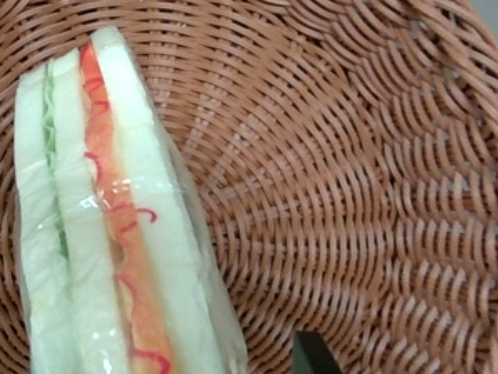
[request] Are the gripper fingertips closer than 6 cm to the basket at (355, 106)? Yes or no?
[reply] no
[request] Give the horizontal offset in the image from the fingertips to the sandwich at (113, 272). [cm]
[reply] left 0.5 cm
[request] Please report the up or down distance, in the wrist camera image, between the gripper's pointing line and the sandwich at (113, 272). [cm]
[reply] up 2.8 cm
